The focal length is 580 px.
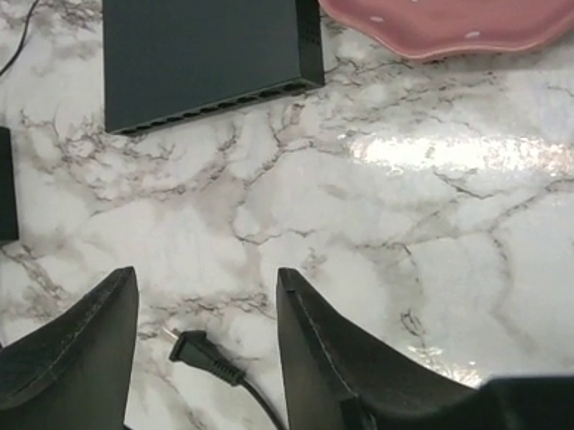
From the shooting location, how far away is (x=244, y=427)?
0.340 m

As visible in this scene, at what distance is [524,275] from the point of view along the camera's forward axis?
260mm

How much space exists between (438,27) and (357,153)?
0.072 m

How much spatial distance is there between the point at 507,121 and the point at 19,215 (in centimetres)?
39.9

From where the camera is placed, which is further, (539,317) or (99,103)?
(99,103)

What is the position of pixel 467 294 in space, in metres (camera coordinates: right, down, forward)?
(0.082, 0.036, 0.273)

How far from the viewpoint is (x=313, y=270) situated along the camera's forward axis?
0.318m

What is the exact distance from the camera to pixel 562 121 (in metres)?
0.254

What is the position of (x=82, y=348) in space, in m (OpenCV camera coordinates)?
(-0.034, 0.022, 0.092)

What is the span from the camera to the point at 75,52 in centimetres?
44.6

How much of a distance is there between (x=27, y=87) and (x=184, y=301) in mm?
261

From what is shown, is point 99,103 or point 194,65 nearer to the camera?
point 194,65

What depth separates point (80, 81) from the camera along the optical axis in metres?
0.441

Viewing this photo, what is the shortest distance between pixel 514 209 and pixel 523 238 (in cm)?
1.3

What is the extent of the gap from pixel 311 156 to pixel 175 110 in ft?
0.298

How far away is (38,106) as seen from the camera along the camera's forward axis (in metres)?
0.473

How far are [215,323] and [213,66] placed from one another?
15.5 cm

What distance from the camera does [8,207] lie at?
0.477 metres

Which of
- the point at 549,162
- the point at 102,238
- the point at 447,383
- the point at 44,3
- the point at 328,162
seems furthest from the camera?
the point at 44,3

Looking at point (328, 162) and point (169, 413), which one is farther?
point (169, 413)

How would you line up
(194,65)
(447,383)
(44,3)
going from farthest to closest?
1. (44,3)
2. (194,65)
3. (447,383)

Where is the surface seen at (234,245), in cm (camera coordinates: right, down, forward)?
(-3.3, 1.9, 34.9)

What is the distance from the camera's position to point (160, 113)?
1.158 feet
